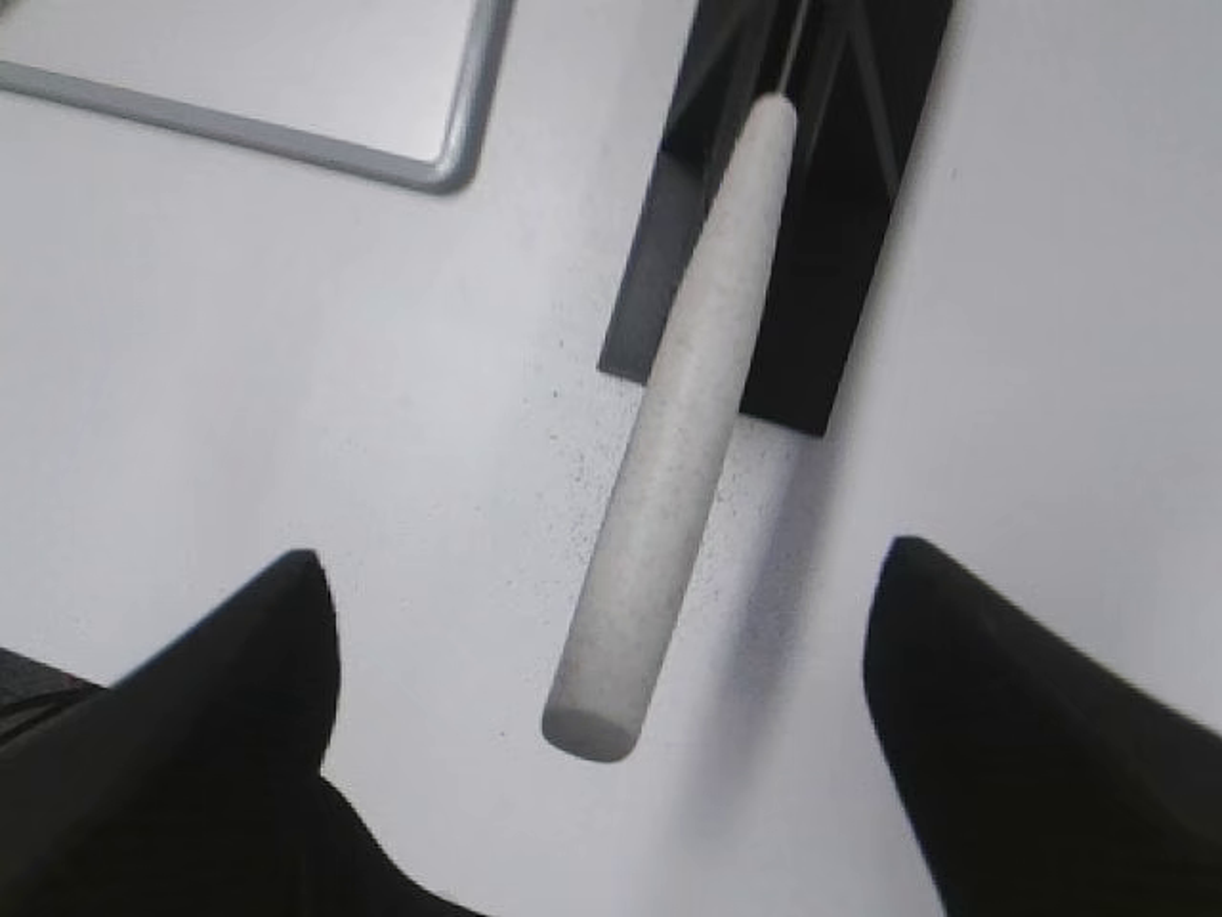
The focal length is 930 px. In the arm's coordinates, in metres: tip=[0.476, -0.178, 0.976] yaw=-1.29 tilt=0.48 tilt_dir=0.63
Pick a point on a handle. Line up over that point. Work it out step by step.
Handle: pixel (678, 440)
Going straight down, the gripper lands at: (647, 569)
Error right in the picture ≈ 0.006 m
Error up in the picture ≈ 0.023 m
Picture right, in the arm's axes = (cos(yaw), sin(yaw)) = (cos(-1.29), sin(-1.29)) = (0.277, -0.961)
Picture up, in the arm's axes = (-sin(yaw), cos(yaw)) = (0.961, 0.277)
Move = error right * picture right + error up * picture up = 0.006 * (0.277, -0.961) + 0.023 * (0.961, 0.277) = (0.024, 0.001) m
Goal = tip + move = (0.476, -0.178) + (0.024, 0.001) = (0.500, -0.177) m
Distance to move = sqrt(0.024^2 + 0.001^2) = 0.024 m
Already lined up (within 0.02 m)? 0.024 >= 0.02, so no
